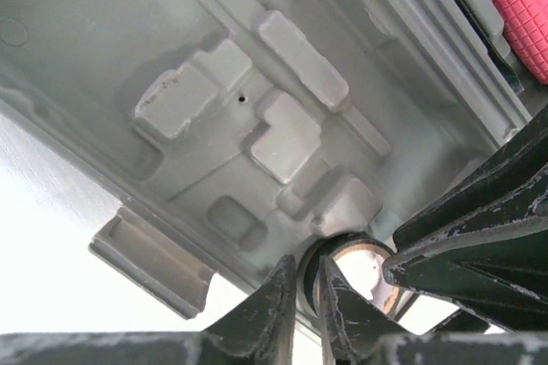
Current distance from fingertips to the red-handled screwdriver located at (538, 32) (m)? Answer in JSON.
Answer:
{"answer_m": 0.142}
